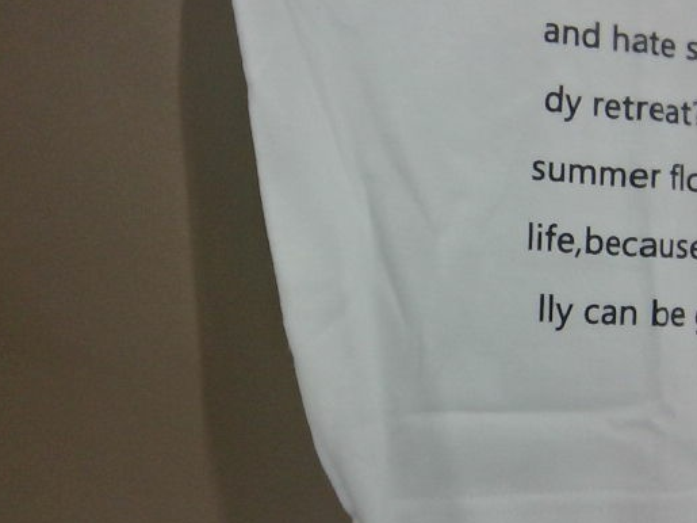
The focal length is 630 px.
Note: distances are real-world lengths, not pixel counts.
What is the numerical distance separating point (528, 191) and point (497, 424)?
0.244ft

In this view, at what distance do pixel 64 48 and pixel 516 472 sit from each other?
0.19 metres

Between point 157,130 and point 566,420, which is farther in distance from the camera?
point 566,420

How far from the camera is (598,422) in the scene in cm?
20.8

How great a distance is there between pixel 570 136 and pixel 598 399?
86mm

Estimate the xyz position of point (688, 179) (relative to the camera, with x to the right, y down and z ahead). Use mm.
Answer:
(115, -28, 214)

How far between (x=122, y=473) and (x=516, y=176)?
14.8 centimetres

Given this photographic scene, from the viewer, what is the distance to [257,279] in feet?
0.61

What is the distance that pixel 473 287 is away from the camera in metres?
0.20

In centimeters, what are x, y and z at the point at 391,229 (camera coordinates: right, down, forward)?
(1.3, -1.0, 19.2)

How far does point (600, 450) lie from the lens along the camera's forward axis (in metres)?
0.21

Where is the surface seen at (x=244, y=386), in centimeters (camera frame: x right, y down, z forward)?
(-3.1, 3.7, 18.7)

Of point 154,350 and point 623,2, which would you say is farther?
point 623,2

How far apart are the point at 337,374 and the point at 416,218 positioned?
54 mm

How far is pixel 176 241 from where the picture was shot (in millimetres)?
182

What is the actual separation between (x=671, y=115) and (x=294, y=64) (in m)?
0.13

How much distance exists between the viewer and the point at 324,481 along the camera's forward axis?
0.631 feet

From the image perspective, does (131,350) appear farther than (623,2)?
No

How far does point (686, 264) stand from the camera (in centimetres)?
21.4

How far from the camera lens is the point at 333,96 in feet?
0.62

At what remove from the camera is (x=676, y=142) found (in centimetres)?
21.3
